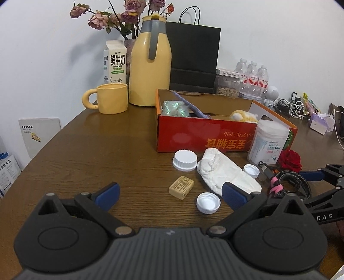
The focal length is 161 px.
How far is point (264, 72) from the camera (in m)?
0.655
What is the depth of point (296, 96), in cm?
74.4
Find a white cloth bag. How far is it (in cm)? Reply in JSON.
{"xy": [225, 171], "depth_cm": 22.7}
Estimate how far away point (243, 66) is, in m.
0.658
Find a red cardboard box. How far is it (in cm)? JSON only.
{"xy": [193, 138], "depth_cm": 27.5}
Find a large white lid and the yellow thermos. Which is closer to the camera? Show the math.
Large white lid: at (185, 160), depth ≈ 24.7 cm
Yellow thermos: at (150, 62), depth ≈ 43.8 cm
Compare the depths: 24.7 < 43.8
Closer: large white lid
